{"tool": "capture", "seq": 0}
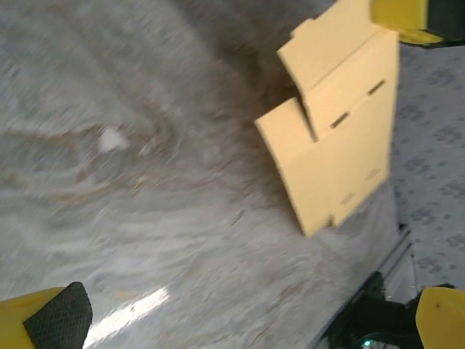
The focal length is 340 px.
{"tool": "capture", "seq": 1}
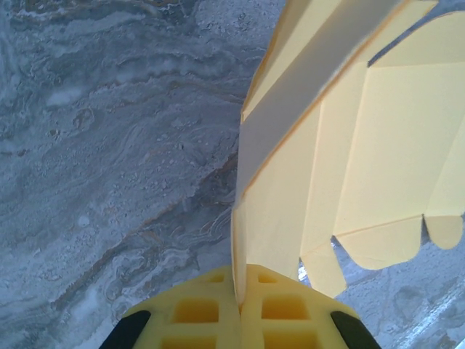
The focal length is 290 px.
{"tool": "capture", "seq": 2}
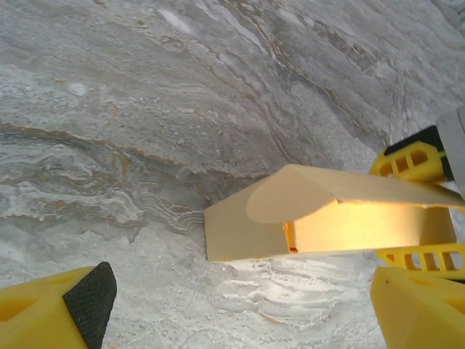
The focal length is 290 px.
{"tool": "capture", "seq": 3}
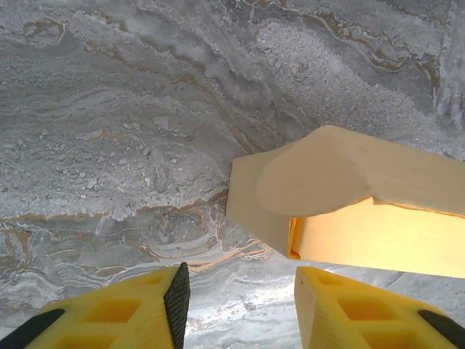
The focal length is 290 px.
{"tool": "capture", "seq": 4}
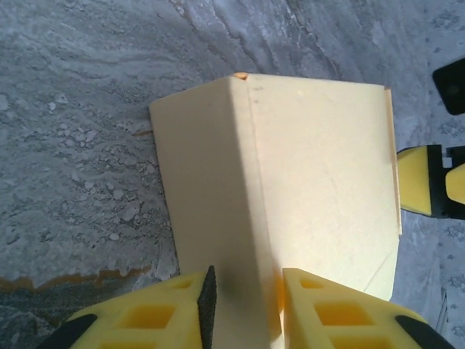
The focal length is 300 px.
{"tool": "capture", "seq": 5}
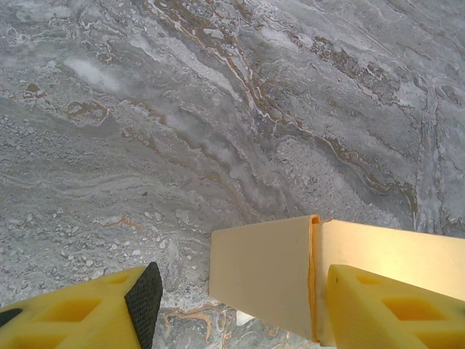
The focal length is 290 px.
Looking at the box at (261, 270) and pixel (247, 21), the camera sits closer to the box at (261, 270).
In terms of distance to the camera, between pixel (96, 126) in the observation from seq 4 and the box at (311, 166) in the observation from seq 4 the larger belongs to the box at (311, 166) in the observation from seq 4.
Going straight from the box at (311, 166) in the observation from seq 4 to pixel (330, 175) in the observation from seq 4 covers 1.7 cm.
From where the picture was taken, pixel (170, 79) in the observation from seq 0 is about 29.2 cm away.
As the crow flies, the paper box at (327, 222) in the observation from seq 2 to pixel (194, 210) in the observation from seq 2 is 11.3 cm.
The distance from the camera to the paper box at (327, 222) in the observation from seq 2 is 14.3 cm.
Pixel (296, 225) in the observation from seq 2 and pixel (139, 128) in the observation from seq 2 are 14.7 cm apart.
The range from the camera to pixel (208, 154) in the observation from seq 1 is 26.3 cm.
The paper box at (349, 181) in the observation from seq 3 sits 8.1 cm from the camera.
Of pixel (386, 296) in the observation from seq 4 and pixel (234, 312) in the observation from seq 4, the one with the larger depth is pixel (386, 296) in the observation from seq 4.
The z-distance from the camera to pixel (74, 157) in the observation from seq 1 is 25.9 cm.
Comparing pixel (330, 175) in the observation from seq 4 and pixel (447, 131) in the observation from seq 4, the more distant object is pixel (447, 131) in the observation from seq 4.
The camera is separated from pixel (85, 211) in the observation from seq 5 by 15.8 cm.
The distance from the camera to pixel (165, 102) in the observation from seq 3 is 18.5 cm.
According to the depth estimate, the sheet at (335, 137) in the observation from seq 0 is 29.8 cm from the camera.
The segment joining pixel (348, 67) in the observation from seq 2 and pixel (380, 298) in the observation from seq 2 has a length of 35.8 cm.
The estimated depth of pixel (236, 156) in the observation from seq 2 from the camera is 25.6 cm.
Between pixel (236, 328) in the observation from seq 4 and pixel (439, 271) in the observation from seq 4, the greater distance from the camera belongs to pixel (439, 271) in the observation from seq 4.
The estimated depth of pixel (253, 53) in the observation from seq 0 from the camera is 37.8 cm.
